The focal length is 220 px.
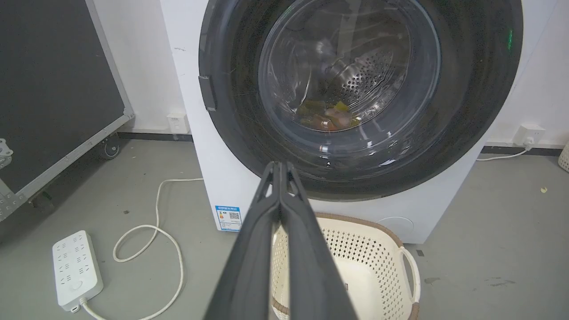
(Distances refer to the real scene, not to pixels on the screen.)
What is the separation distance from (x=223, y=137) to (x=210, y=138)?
0.054 meters

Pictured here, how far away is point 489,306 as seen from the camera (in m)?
0.504

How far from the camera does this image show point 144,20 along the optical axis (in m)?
0.849

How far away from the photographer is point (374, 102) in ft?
1.412

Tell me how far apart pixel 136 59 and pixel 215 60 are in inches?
33.15

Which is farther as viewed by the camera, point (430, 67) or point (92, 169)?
point (92, 169)

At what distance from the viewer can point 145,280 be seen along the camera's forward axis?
57.5 cm

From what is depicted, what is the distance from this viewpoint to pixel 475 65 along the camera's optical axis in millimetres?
311

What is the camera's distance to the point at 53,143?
2.385ft

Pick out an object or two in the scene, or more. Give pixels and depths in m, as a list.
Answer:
- steel drum [360, 80]: 0.413 m
- door [231, 116]: 0.408 m
- black wheeled case [54, 89]: 0.715 m

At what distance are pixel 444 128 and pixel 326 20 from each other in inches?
10.78

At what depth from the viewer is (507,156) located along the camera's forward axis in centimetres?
98.7

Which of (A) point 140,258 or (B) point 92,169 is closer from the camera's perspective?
(A) point 140,258

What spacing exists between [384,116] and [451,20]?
18.6 cm

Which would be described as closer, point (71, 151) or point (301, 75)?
point (301, 75)

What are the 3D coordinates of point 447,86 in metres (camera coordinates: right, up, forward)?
(0.265, 0.110, 0.339)

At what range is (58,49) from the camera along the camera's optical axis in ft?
2.337

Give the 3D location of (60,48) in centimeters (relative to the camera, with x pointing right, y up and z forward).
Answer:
(-78.2, 37.7, 71.9)
